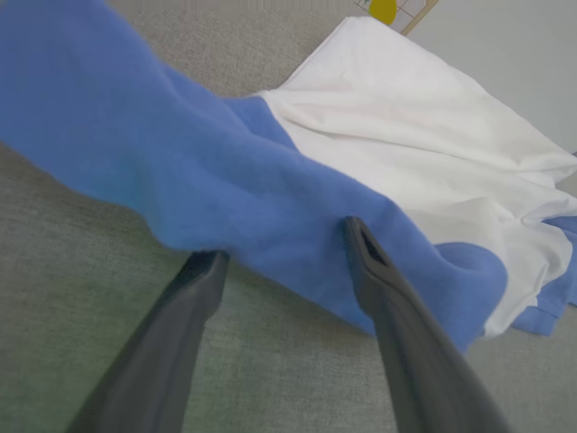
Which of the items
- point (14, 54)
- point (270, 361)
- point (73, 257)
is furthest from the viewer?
point (270, 361)

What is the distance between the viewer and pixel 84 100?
7.5 cm

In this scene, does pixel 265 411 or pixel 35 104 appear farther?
pixel 265 411

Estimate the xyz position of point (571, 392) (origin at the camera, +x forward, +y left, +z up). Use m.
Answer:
(0.227, -0.222, -0.138)

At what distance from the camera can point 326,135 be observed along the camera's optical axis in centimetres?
15.9

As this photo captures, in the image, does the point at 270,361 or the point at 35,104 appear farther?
the point at 270,361

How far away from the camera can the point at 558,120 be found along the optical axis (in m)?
1.110

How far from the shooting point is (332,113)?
0.529 feet

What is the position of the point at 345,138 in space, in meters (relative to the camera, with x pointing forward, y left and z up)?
(0.166, -0.032, 0.044)

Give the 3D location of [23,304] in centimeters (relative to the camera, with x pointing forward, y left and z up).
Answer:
(8.7, 8.4, -2.8)

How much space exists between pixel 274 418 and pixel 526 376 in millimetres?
192

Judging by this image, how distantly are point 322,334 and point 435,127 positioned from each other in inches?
6.75

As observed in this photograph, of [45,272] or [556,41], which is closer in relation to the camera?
[45,272]

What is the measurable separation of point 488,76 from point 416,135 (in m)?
1.123

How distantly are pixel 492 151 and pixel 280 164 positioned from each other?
0.238 meters

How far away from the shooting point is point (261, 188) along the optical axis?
8.9 cm

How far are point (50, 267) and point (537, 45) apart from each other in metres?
1.303

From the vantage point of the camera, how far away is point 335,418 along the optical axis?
0.420ft

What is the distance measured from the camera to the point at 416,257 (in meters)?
0.104

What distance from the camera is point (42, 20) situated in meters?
0.071

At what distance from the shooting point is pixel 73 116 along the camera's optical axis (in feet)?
0.249

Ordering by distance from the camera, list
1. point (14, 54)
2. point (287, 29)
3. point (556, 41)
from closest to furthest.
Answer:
point (14, 54), point (287, 29), point (556, 41)
